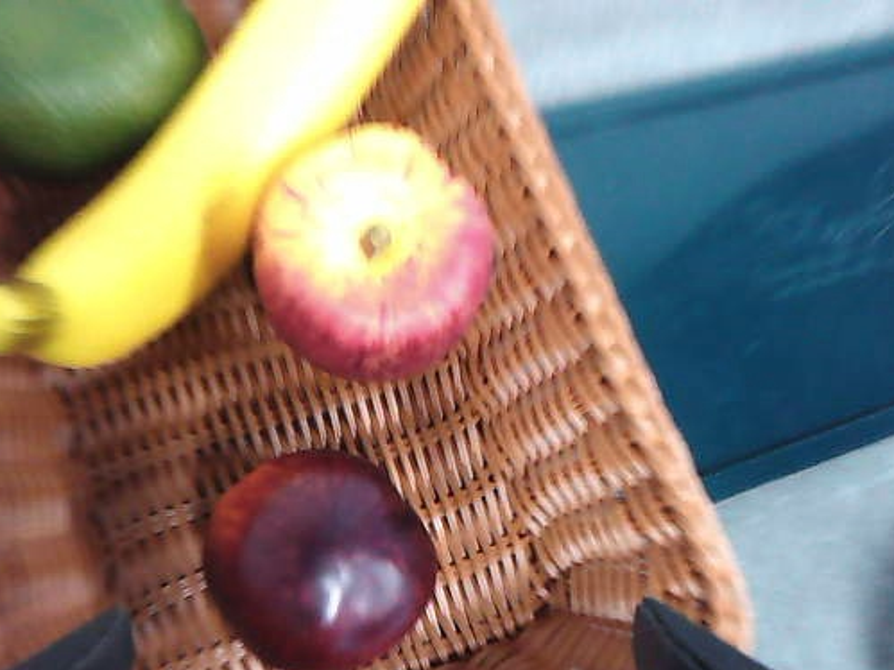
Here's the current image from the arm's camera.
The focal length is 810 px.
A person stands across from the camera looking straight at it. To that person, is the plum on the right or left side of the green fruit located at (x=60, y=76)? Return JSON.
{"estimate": "left"}
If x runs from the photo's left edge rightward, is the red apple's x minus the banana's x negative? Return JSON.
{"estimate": "no"}
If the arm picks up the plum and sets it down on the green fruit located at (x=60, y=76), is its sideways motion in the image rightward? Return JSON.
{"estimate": "no"}
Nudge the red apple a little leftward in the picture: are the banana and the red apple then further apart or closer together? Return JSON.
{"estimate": "closer together"}
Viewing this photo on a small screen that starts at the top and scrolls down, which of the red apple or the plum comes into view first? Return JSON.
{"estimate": "the red apple"}
